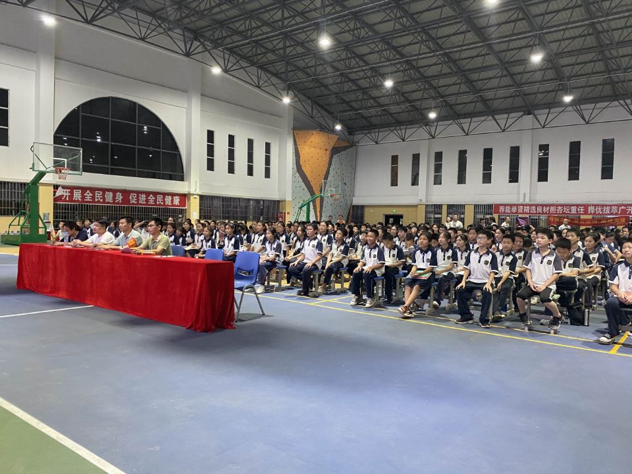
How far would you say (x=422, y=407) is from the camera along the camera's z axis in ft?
11.0

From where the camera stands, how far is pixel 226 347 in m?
4.83

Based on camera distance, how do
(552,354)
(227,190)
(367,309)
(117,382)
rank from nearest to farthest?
(117,382)
(552,354)
(367,309)
(227,190)

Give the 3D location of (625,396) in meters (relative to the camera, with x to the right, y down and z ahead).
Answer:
(2.49, 1.28, 3.67)

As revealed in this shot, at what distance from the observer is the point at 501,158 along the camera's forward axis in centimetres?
2292

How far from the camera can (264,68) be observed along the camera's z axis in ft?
73.0

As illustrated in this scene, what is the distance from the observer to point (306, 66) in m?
20.9

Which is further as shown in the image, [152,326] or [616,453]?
[152,326]

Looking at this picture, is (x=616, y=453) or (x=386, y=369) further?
(x=386, y=369)

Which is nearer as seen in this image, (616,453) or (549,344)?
(616,453)

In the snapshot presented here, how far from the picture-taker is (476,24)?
15.7 meters

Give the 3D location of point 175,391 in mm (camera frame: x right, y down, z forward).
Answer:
(-1090, 1198, 3537)

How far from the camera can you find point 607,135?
800 inches

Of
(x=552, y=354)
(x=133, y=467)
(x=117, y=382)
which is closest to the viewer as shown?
(x=133, y=467)

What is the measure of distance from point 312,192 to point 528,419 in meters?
22.3

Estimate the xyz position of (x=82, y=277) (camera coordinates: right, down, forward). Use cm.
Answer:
(-357, 62, 698)

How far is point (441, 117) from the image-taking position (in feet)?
78.9

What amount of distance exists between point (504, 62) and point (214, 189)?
13338 mm

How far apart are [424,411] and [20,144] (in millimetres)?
16684

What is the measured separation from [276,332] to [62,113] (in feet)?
48.4

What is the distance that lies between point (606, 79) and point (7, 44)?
22.2 m

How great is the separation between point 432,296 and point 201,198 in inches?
610

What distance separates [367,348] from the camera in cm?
494
